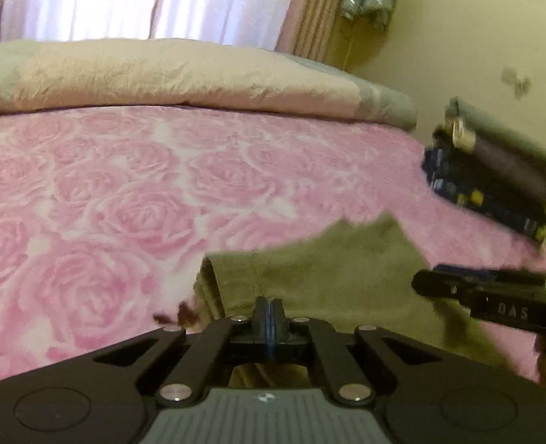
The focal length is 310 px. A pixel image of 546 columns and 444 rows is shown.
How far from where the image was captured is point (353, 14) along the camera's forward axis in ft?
5.007

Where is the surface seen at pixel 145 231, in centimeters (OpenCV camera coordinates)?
(-11.1, 0.8, 25.0)

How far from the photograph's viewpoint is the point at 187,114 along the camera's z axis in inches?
21.24

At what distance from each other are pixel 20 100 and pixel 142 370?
58.9cm

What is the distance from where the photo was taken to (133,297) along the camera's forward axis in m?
0.189

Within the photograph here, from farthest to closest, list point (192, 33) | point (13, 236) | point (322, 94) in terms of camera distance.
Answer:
point (192, 33)
point (322, 94)
point (13, 236)

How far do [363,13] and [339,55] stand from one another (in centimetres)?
35.7

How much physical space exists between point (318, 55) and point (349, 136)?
1377 millimetres

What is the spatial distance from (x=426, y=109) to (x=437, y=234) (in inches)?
60.11

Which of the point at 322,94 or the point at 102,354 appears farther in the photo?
the point at 322,94

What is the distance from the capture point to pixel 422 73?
154.1 centimetres

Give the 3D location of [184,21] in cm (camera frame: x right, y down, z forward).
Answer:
(-46.4, -108.3, 133.4)

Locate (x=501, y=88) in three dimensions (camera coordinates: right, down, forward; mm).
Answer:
(1202, -708, 1150)

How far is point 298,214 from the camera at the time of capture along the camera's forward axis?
33.5cm

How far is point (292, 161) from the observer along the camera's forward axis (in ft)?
1.538

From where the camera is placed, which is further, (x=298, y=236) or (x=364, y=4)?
(x=364, y=4)

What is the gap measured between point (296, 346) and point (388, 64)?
2108 mm

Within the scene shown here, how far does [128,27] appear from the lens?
1208mm

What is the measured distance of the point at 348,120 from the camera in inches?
33.41

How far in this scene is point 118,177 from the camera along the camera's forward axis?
0.309m

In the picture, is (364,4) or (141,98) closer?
(141,98)

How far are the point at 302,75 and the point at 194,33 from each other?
3.527 feet

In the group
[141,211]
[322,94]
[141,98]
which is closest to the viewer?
[141,211]
